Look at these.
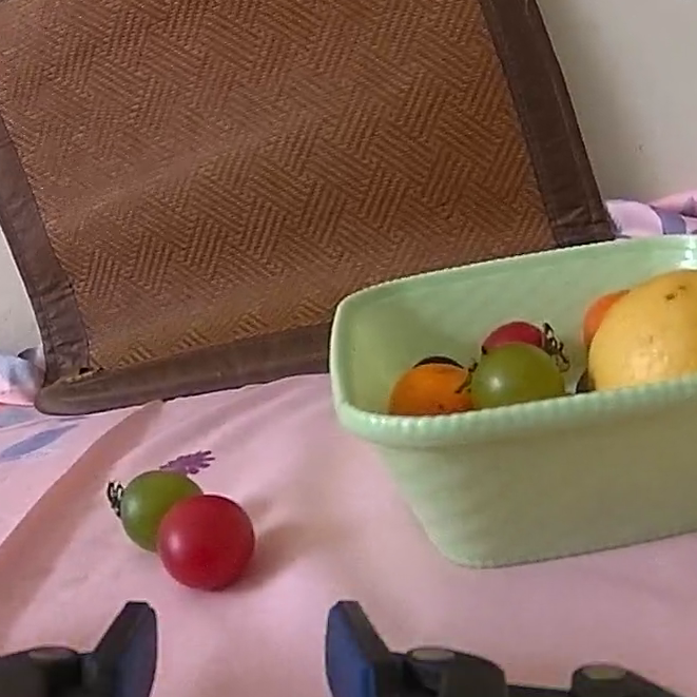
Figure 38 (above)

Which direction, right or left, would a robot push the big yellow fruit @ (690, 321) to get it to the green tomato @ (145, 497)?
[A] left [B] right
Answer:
A
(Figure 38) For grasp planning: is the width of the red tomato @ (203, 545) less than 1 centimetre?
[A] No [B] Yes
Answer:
A
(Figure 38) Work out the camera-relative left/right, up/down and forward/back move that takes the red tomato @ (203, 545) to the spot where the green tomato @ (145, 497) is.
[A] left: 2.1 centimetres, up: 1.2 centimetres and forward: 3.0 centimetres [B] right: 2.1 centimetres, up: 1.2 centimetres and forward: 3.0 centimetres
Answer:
A
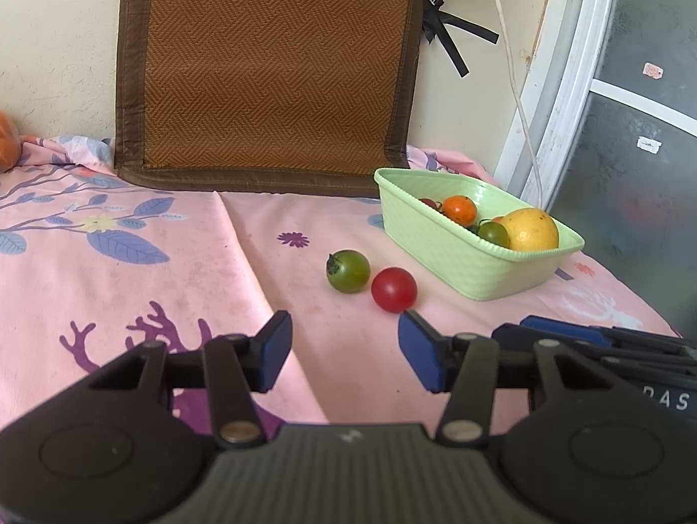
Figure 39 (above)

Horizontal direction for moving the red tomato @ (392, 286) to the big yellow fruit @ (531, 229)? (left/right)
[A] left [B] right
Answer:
B
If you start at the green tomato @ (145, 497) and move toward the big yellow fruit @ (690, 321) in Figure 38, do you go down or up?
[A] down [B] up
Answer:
B
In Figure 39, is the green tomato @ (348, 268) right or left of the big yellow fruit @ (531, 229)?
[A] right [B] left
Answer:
B
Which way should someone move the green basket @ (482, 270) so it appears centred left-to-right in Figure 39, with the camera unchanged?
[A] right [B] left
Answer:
B
